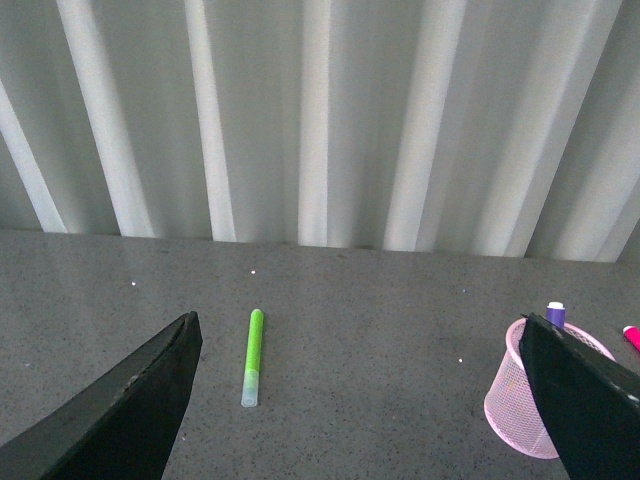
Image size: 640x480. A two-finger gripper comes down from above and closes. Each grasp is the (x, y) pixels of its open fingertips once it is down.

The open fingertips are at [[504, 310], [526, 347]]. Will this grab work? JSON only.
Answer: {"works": false, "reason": "misses"}

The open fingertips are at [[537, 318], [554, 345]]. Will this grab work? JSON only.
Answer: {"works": true}

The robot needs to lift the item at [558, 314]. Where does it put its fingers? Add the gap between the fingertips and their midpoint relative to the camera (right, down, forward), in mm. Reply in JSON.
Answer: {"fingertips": [[530, 331], [564, 331]], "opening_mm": 34, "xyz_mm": [218, 82, 381]}

